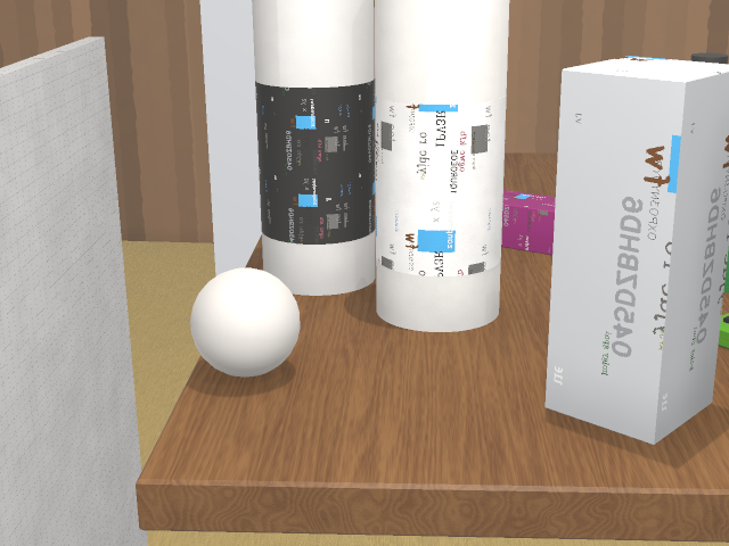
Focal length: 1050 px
### The ball at pixel (245, 322) is how far from the camera? Roughly is fine. Tell me briefly.
That's 612 mm.

### How far away does point (342, 147) sit from the point where this was shot? Roughly is fine. Tell me briefly.
757 mm.

### Distance of the box at pixel (639, 242) from the lens? Roughly is fine. Tell me briefly.
Around 536 mm.

### farther from camera: point (394, 15) than point (717, 511)?
Yep

